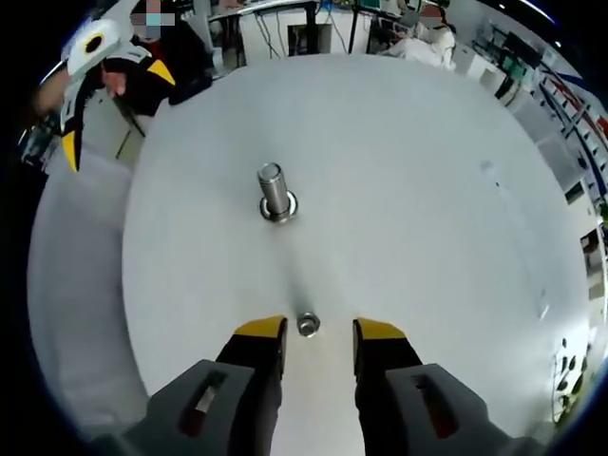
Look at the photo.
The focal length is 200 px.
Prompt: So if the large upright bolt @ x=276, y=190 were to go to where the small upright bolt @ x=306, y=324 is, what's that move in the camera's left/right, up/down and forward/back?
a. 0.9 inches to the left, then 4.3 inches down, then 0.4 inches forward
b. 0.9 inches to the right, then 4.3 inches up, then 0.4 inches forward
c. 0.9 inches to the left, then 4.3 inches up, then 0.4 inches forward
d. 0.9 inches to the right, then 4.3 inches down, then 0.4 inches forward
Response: d

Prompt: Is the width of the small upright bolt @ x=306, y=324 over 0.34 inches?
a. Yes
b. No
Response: a

